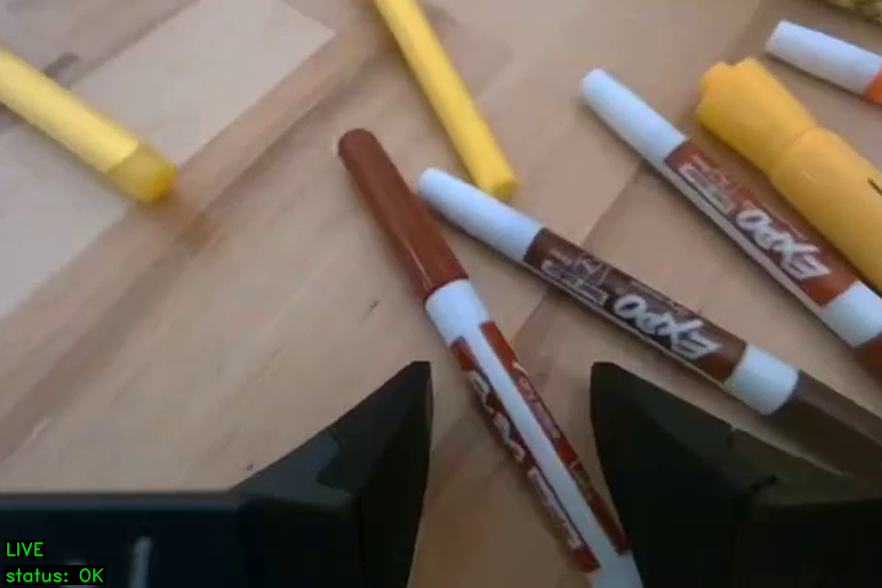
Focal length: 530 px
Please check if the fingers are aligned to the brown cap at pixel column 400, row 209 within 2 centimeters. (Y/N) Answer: N.
